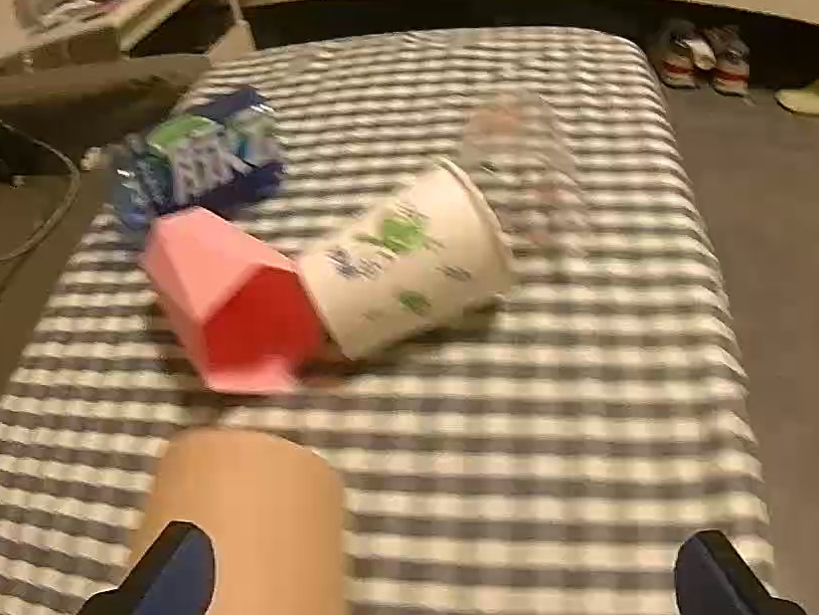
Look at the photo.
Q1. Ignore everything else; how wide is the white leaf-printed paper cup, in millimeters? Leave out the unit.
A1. 83

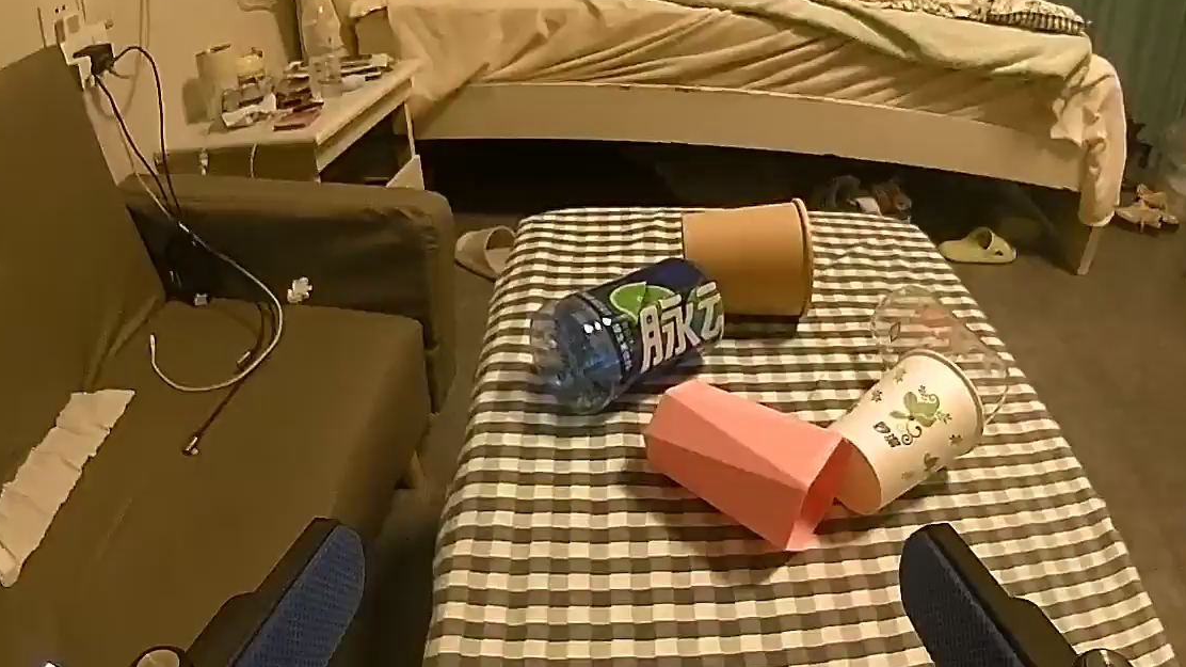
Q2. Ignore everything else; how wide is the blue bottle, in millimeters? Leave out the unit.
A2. 60

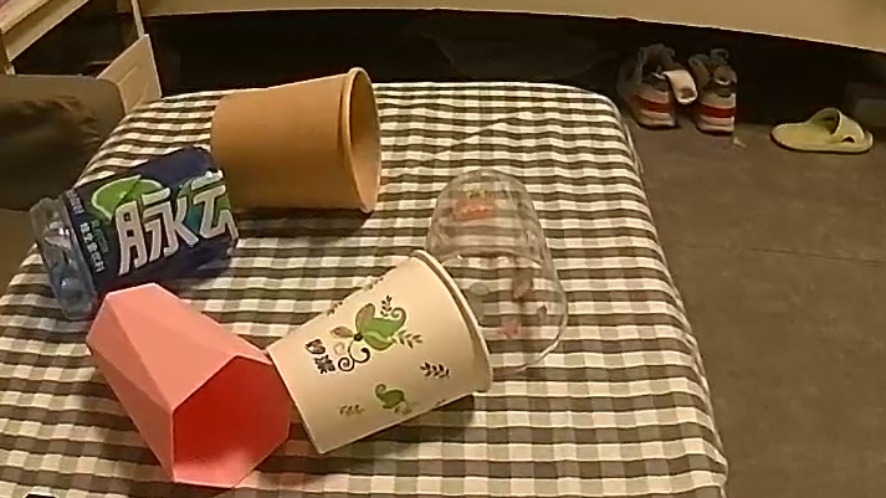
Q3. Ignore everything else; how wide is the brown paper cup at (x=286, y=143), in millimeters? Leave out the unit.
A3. 73

